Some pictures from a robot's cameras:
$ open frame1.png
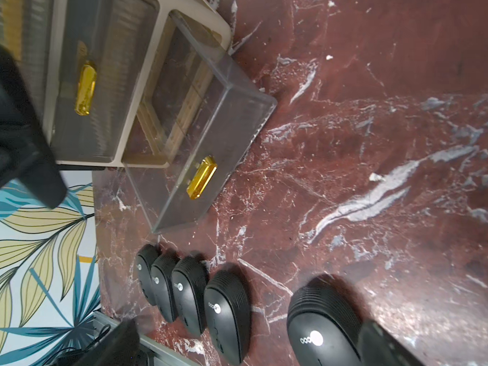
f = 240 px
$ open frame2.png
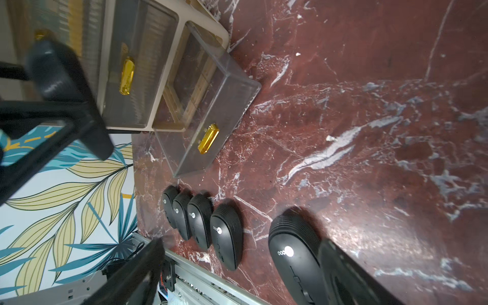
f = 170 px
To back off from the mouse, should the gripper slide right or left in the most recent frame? Right
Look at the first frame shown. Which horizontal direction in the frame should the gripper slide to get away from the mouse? Right
